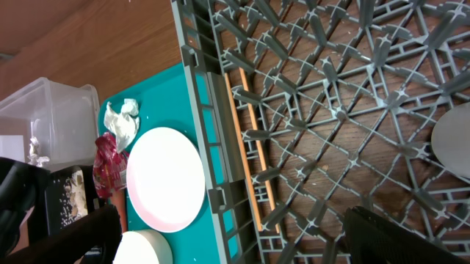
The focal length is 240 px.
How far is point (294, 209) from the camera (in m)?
0.330
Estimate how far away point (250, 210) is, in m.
0.353
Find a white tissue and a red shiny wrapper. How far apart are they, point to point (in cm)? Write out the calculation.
White tissue: at (121, 124), depth ~ 46.7 cm
Red shiny wrapper: at (110, 164), depth ~ 49.3 cm
Difference in the image plane ~ 9.1 cm
Depth difference = 49.3 - 46.7 = 2.6 cm
Straight-line distance = sqrt(difference in the image plane**2 + depth difference**2) = sqrt(9.1**2 + 2.6**2) = 9.5 cm
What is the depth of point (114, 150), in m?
0.487
